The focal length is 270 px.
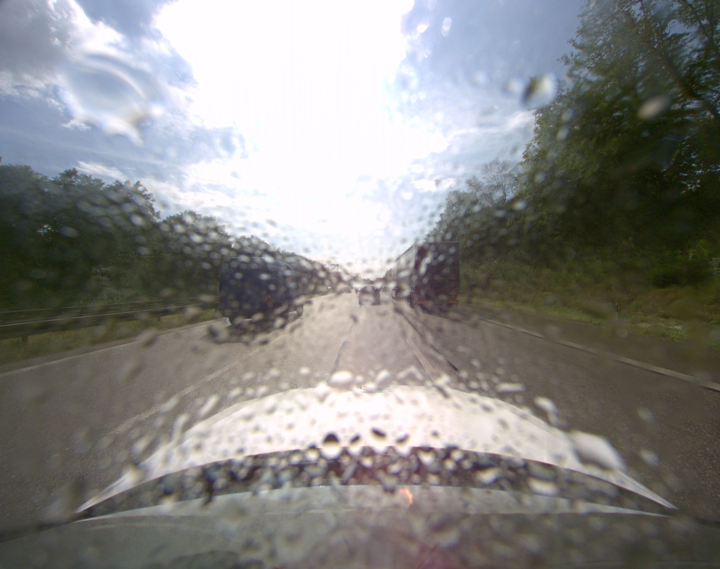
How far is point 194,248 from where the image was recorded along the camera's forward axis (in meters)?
55.2

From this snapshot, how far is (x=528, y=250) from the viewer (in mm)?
23318

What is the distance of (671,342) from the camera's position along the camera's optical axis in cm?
682

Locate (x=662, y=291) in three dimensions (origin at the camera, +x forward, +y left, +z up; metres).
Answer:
(11.11, -12.26, -0.34)

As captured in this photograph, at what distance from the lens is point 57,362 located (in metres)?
5.48

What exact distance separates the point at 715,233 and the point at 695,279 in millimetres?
1916

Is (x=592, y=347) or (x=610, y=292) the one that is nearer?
(x=592, y=347)

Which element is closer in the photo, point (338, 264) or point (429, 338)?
point (429, 338)

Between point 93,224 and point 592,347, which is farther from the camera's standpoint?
point 93,224

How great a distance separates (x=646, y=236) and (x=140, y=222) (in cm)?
7005

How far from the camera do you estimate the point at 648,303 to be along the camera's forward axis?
11214 millimetres

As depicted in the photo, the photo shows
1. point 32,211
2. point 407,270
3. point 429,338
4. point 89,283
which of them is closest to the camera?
point 429,338

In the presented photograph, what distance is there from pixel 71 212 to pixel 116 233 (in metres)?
4.86

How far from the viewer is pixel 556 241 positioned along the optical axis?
22.7m

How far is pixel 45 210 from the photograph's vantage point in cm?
3172

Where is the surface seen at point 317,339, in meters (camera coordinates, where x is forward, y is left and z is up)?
(7.49, 1.34, -1.56)

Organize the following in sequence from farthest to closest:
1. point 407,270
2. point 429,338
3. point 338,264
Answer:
point 338,264, point 407,270, point 429,338

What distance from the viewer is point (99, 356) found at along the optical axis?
5.91 m

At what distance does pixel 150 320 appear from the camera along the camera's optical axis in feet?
32.8

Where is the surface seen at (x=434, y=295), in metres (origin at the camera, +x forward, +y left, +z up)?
(15.27, -3.93, -0.72)

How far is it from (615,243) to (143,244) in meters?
67.6

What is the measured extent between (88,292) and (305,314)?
34.4 m

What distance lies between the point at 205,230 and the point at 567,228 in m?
59.9
